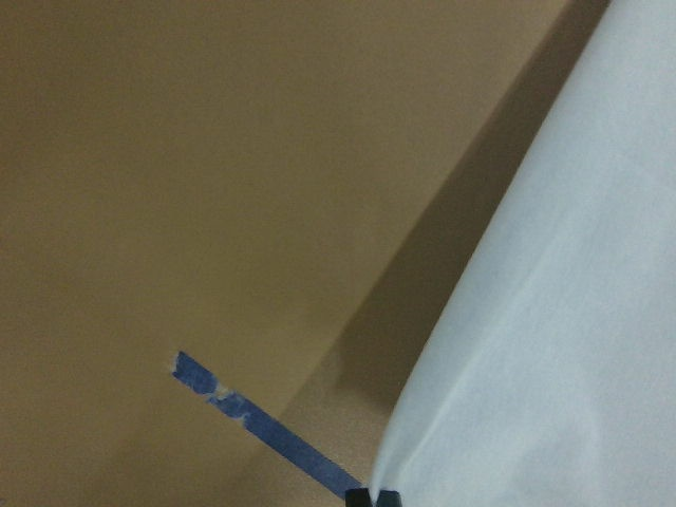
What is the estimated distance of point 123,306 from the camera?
18.1 centimetres

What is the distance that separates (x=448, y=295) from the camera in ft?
0.604

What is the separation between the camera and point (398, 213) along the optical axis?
18.0 centimetres

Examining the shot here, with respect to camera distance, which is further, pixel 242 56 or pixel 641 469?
pixel 641 469

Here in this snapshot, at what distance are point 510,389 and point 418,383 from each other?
0.118 ft

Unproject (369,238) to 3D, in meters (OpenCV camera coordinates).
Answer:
(0.011, -0.007, 0.180)

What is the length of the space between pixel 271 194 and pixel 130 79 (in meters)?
0.063

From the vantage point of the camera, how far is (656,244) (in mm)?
181

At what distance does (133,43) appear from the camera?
0.169 meters

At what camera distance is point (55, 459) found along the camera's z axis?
0.188 m

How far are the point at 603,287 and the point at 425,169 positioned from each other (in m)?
0.080

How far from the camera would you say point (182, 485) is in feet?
0.625

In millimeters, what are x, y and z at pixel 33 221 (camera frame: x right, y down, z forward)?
(-110, -13, 176)

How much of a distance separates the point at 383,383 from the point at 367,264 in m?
0.047

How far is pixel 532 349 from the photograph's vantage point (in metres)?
0.182

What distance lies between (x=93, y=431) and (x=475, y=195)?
6.65 inches

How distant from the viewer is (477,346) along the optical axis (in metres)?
0.177

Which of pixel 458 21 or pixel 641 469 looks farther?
pixel 641 469

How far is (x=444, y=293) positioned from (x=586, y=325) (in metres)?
0.055

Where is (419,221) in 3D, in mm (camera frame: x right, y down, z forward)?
(30, -13, 180)
